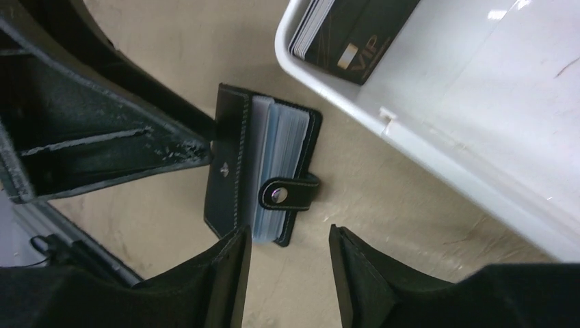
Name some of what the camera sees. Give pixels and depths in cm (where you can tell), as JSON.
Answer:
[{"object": "white tray", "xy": [438, 137]}, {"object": "credit cards", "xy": [349, 35], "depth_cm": 14.1}]

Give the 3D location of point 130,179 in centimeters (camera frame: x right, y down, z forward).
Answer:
(-8.4, 0.6, 15.0)

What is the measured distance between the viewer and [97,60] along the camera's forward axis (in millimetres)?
166

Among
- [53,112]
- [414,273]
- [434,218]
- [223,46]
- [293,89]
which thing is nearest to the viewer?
[414,273]

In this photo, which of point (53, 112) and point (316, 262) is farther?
point (316, 262)

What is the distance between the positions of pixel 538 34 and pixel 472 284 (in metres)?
0.145

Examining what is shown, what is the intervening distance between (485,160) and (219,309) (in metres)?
0.139

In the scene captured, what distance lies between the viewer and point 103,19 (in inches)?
13.19

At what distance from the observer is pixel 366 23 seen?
0.468 ft

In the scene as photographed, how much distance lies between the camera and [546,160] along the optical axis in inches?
5.25

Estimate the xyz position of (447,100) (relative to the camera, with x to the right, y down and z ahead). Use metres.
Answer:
(0.080, -0.035, 0.154)

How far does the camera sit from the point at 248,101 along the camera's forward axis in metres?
0.175

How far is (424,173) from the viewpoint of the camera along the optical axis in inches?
6.50

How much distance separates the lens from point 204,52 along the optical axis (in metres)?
0.250

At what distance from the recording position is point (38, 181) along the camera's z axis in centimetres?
13.3

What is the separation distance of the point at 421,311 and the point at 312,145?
0.155 m

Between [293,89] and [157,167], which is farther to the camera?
[293,89]

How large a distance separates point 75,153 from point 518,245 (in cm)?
22.1
